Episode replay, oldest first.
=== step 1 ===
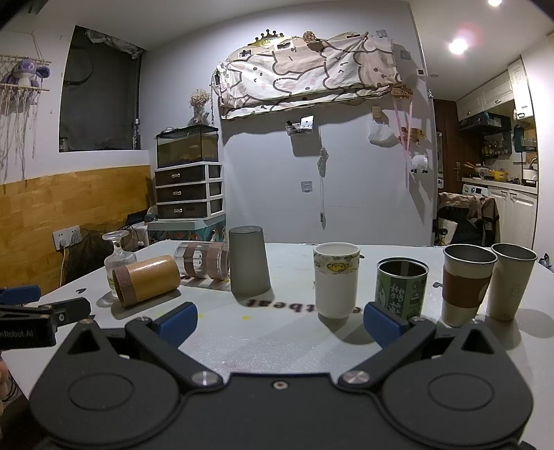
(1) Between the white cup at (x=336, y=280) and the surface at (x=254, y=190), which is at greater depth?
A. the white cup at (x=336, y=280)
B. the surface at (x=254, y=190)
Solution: B.
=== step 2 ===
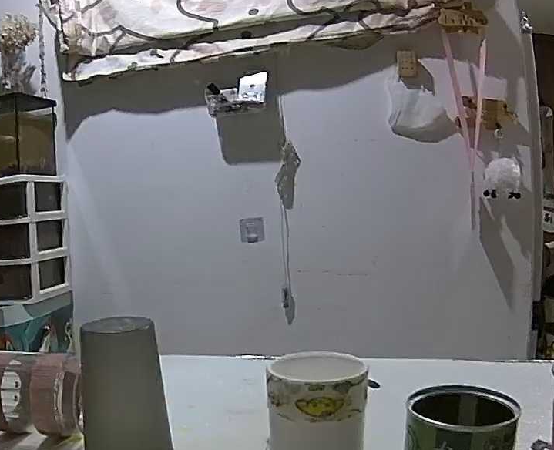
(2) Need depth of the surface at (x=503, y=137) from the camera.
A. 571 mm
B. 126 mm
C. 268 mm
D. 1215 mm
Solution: D.
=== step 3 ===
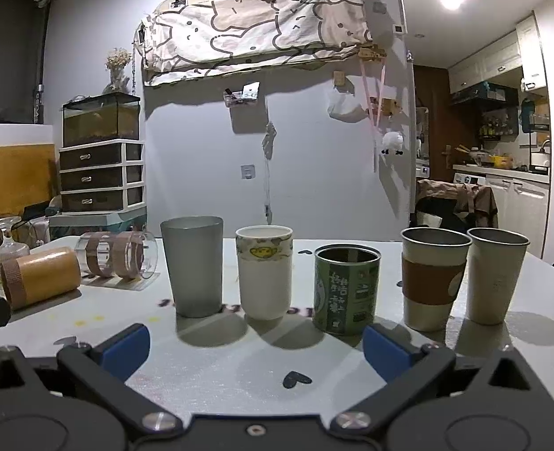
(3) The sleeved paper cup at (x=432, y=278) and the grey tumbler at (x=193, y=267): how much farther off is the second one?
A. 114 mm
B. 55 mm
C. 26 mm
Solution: B.
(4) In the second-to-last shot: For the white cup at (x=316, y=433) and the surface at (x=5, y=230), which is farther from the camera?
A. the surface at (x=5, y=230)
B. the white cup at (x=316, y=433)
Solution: A.
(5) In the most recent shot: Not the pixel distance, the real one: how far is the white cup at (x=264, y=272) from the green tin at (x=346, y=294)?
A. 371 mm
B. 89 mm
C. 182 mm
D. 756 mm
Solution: B.
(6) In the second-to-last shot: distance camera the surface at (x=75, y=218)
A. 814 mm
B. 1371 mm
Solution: B.
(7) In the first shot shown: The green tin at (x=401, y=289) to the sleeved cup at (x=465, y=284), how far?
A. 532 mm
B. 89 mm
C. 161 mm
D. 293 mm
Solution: B.
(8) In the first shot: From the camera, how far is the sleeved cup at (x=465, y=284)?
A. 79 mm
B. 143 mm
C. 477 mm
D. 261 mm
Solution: D.
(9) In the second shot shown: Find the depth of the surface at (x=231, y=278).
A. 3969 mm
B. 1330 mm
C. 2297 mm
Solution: B.
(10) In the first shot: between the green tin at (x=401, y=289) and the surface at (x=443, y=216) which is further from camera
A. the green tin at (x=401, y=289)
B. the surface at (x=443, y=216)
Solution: B.
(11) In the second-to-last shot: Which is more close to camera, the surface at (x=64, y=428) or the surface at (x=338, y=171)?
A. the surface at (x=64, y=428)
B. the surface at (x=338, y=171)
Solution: A.
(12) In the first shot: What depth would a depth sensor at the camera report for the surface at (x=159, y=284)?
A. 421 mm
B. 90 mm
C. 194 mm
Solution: A.
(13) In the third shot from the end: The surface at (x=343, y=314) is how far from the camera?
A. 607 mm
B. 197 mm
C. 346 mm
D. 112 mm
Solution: C.
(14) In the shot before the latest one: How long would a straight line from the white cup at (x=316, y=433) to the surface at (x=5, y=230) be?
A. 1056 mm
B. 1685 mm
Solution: A.
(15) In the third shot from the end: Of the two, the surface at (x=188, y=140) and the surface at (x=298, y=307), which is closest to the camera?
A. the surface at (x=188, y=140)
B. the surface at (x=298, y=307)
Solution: B.
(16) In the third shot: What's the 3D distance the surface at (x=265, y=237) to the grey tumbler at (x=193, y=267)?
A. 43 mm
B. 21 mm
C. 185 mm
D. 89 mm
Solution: D.
